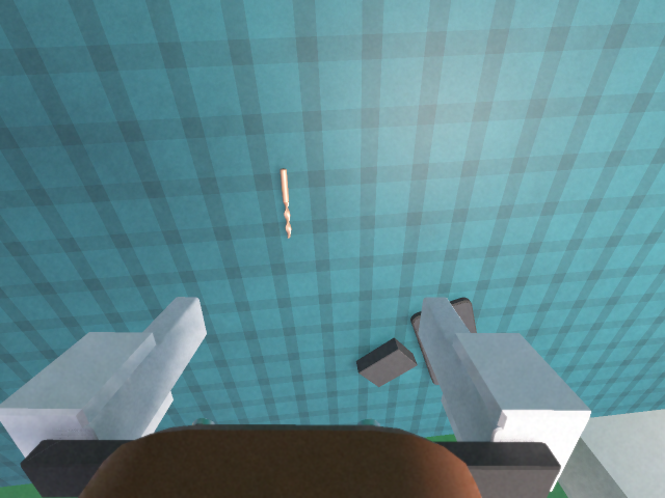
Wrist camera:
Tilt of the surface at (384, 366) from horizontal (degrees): 0°
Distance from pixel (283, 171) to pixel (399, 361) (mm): 261 mm
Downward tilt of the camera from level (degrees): 59°
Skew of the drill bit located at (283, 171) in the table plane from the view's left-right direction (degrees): 90°
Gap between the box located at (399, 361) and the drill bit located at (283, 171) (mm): 188 mm
